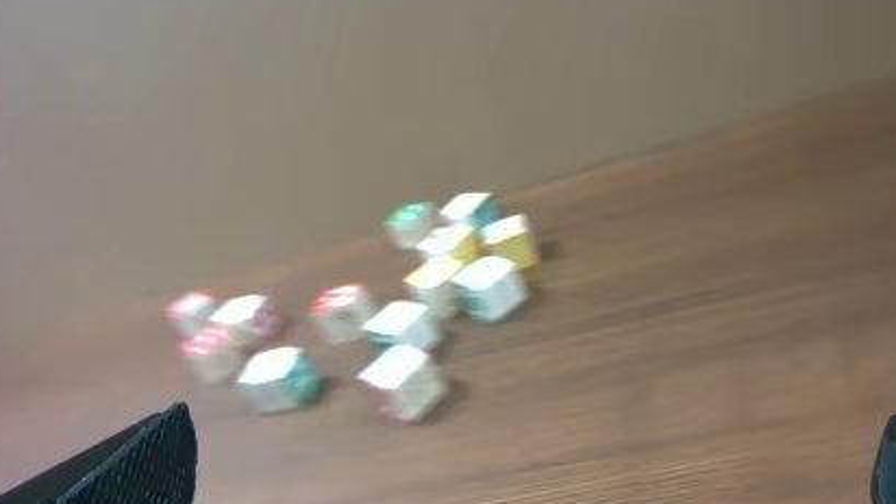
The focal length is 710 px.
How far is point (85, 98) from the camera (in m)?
0.639
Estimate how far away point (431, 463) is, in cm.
37.3
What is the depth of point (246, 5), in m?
0.591
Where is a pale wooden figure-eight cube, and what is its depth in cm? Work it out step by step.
Location: (346, 307)
Edge pixels: (319, 325), (373, 298)
Apparent size = √((373 - 319)² + (325 - 298)²) = 60 px
True size ≈ 4.3 cm
Distance = focal length × true size / apparent size = 710 × 4.3 / 60 = 50.9 cm
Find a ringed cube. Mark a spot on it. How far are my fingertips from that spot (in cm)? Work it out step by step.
Where the fingertips would meet: pixel (533, 448), depth ≈ 9.5 cm
Ringed cube: pixel (403, 376), depth ≈ 40.4 cm
Ahead = object depth - fingertip depth = 40.4 - 9.5 = 30.9 cm
Right of the fingertips ≈ -7.5 cm
Down from the fingertips ≈ 7.3 cm
Total distance = √(ahead² + right² + down²) = √(30.9² + (-7.5)² + 7.3²) = 32.6 cm
